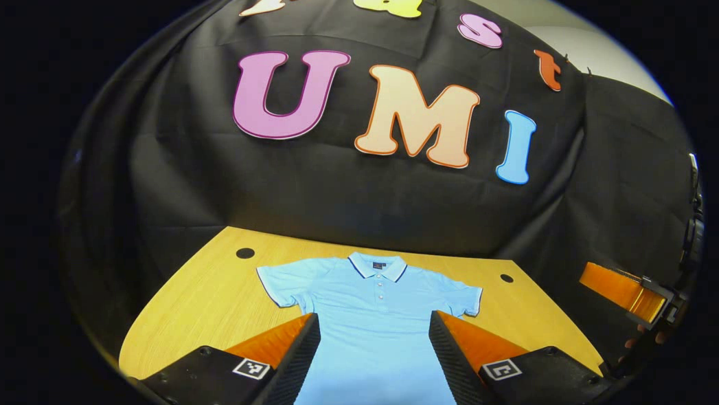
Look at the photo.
### Between the spot at (411, 71) and the wooden table @ (200, 296), which is at greater depth?
the spot at (411, 71)

### Checking: how far is the light blue polo shirt @ (375, 330) from my camera right now in centimetres?
33.3 cm

### How far is the spot at (384, 285) from me, looking through this camera in centimetres?
47.4 cm

### How far is it from the spot at (211, 308) over to the light blue polo shirt @ (375, 330) in centimetres?
32.1 cm

### the depth at the spot at (515, 307) in centimetres?
41.8 cm

### Give me the range from the camera to the spot at (207, 185). (in centimetres)
56.4 cm

